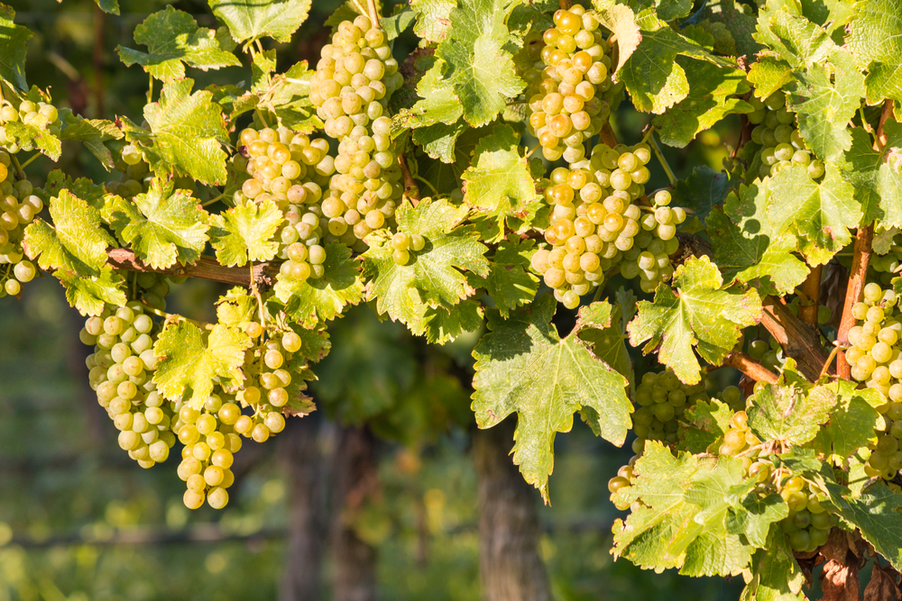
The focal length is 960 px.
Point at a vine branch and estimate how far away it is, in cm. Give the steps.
Pixel: (198, 268)
Edges: (108, 258), (274, 277)
Size in the image = √((274 - 108)² + (277 - 258)²) = 167 px
True size ≈ 11.7 cm
Distance = focal length · true size / size in the image = 960 · 11.7 / 167 = 67.3 cm
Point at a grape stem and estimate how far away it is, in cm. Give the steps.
Pixel: (854, 294)
Edges: (840, 377), (881, 128)
Size in the image = √((881 - 840)² + (377 - 128)²) = 252 px
True size ≈ 17.3 cm
Distance = focal length · true size / size in the image = 960 · 17.3 / 252 = 65.9 cm
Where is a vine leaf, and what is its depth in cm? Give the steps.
Pixel: (543, 387)
Edges: (489, 311), (617, 444)
Size in the image = √((617 - 489)² + (444 - 311)²) = 185 px
True size ≈ 12.8 cm
Distance = focal length · true size / size in the image = 960 · 12.8 / 185 = 66.4 cm
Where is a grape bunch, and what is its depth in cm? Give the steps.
Pixel: (359, 125)
Edges: (354, 21), (364, 246)
Size in the image = √((364 - 354)² + (246 - 21)²) = 225 px
True size ≈ 15.1 cm
Distance = focal length · true size / size in the image = 960 · 15.1 / 225 = 64.4 cm
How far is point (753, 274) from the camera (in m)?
0.648
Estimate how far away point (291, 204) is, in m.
0.651
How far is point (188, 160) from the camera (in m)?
0.660
